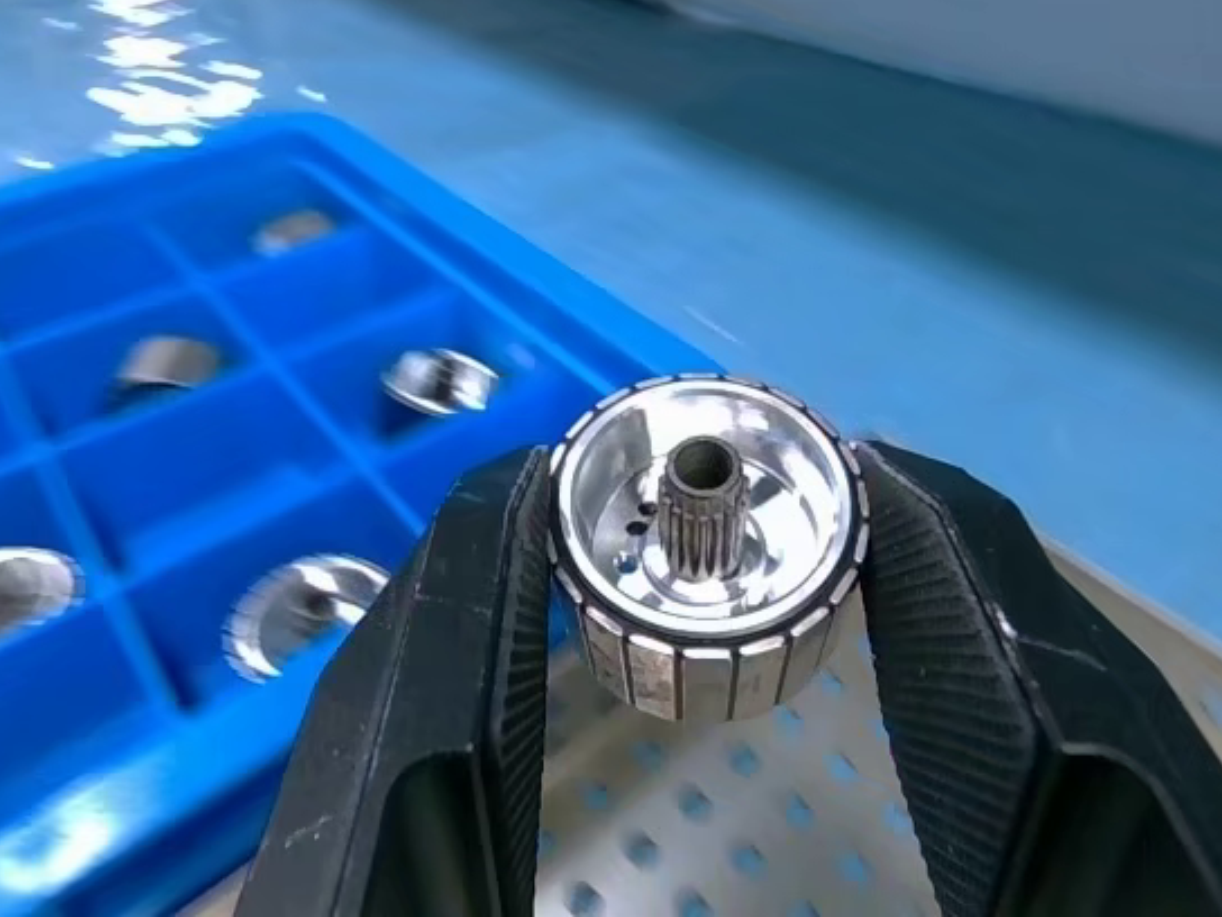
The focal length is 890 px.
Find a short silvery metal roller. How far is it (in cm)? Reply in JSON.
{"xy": [708, 522], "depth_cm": 8.6}
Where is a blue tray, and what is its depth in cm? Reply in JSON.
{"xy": [46, 760], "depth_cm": 16.8}
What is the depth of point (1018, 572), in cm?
7.1
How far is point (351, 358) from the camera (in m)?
0.233
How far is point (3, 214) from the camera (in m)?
0.260
